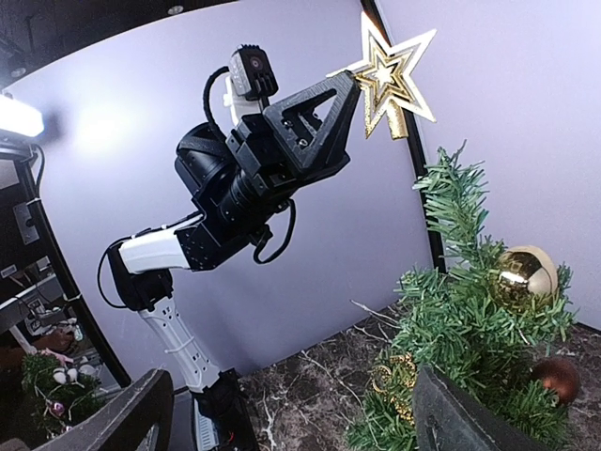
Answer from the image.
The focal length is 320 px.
Operator: The spot at pixel column 46, row 350 from the spot at pixel column 103, row 35, distance in cm?
Robot: The distance from the spot at pixel column 46, row 350 to the spot at pixel column 103, row 35 is 312.3 cm.
Operator: From the spot at pixel column 81, row 194, how far is the spot at pixel column 61, row 38 in cm?
Robot: The real-world distance between the spot at pixel column 81, row 194 and the spot at pixel column 61, row 38 is approximately 297.3 cm.
Operator: Tell me if the spot at pixel column 81, row 194 is farther away than the spot at pixel column 103, row 35.
Robot: No.
Operator: Tell me the distance between the camera and the spot at pixel column 61, row 38. [cm]
Robot: The spot at pixel column 61, row 38 appears at a camera distance of 222.4 cm.
